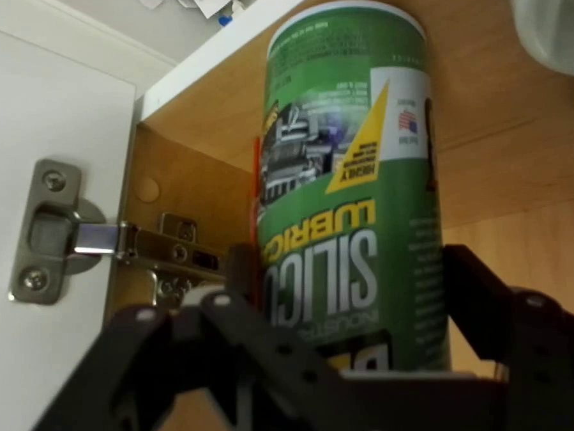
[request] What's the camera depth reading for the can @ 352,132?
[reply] 149 millimeters from the camera.
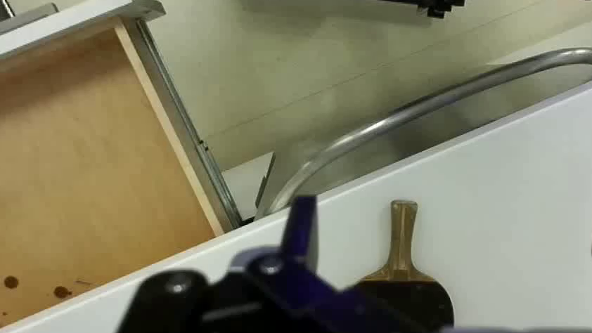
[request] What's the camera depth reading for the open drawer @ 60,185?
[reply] 757 millimeters from the camera.
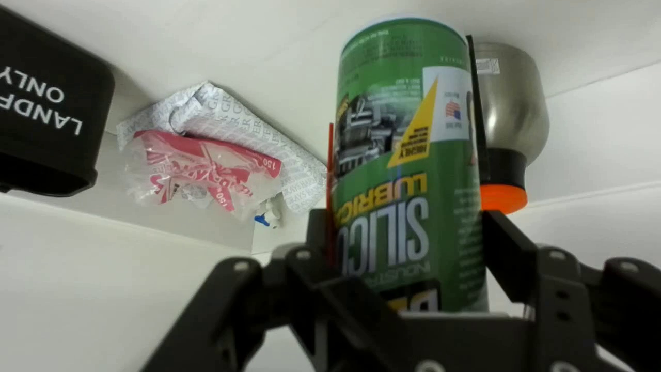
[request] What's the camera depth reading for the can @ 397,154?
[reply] 142 millimeters from the camera.
